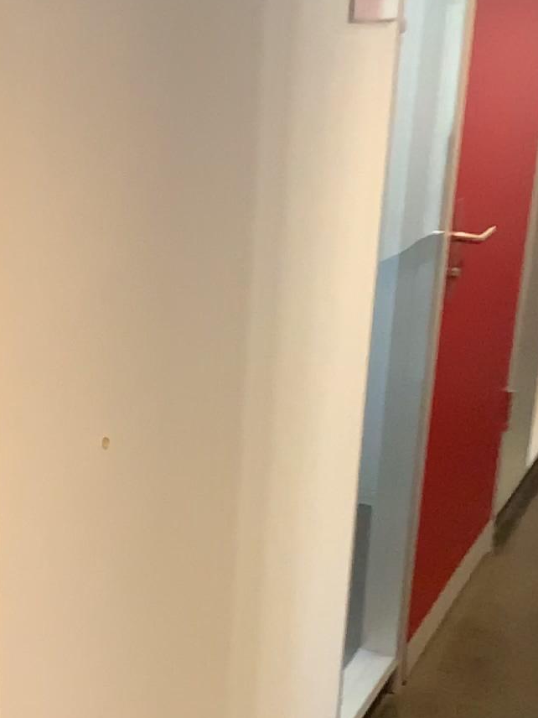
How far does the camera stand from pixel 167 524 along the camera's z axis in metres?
1.68

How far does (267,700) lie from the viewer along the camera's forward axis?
209cm

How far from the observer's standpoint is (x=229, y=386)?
5.90ft

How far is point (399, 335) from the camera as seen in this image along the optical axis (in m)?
2.81

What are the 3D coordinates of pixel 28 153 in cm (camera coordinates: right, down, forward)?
(-22, -19, 124)

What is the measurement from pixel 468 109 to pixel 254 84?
190 centimetres

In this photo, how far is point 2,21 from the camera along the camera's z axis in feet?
3.84

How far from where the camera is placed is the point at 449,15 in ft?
8.86

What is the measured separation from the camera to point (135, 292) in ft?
4.94

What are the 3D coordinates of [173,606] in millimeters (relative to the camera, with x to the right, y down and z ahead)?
(-126, 326, 1738)

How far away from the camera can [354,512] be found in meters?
2.64

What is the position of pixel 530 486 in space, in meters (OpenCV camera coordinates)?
(0.86, 0.42, 4.40)

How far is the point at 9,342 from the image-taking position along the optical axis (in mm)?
1257
